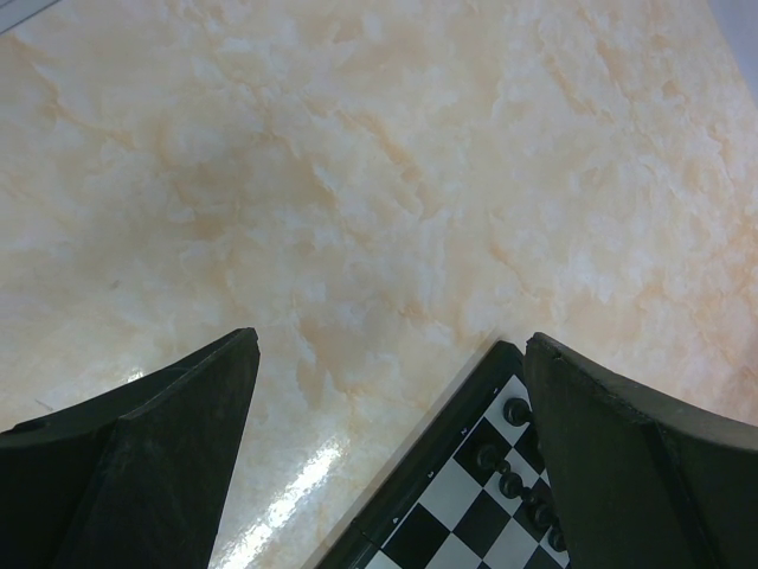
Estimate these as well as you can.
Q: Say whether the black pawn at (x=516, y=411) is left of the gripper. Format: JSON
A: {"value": false}
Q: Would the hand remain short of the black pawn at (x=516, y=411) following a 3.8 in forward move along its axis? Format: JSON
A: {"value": false}
